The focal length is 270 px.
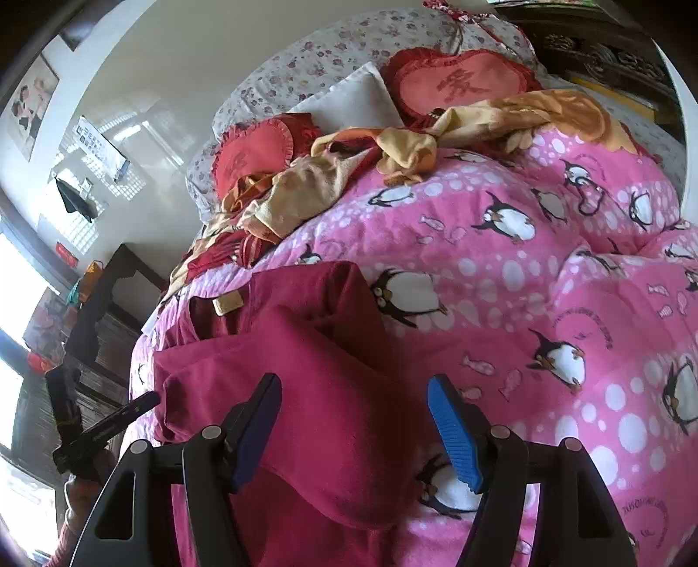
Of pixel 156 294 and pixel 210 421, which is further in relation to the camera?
pixel 156 294

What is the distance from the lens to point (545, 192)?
22.5 cm

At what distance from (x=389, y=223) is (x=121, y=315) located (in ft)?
8.357

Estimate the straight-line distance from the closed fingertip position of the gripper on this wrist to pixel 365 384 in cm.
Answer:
1.2

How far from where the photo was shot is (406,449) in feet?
0.431

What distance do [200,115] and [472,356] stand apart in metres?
1.339

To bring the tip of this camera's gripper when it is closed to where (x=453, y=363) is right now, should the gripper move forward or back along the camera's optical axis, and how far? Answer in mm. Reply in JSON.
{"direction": "forward", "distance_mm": 33}

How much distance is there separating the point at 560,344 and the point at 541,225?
10.0 centimetres

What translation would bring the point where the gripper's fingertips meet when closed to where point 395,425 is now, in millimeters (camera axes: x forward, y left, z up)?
(4, -23, -25)

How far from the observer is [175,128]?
2.768ft

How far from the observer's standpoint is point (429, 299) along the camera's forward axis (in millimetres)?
182

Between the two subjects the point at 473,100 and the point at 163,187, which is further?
the point at 163,187

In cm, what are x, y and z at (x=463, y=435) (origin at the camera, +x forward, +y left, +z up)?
(7.4, -3.6, -4.0)

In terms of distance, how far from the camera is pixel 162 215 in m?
1.201

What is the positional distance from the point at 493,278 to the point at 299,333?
0.146m

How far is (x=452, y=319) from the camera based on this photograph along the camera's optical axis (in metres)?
0.173

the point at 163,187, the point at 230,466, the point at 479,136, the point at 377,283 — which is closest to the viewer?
the point at 230,466

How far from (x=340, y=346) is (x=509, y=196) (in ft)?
0.629

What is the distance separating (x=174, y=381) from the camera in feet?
0.937

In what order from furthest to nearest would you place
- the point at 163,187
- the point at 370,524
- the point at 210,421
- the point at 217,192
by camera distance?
the point at 163,187
the point at 217,192
the point at 210,421
the point at 370,524

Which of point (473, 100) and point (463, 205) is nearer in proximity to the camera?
point (463, 205)

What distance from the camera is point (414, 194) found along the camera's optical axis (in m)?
0.239

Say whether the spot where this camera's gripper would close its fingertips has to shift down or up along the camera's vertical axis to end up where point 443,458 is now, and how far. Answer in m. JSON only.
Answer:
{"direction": "down", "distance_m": 0.060}

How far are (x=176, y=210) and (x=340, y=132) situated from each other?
132.2 centimetres

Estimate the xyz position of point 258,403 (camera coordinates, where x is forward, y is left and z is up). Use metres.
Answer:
(0.091, 0.034, -0.035)

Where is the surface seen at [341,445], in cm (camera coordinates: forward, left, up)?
(12.6, 0.5, -7.0)

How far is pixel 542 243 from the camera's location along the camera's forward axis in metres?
0.168
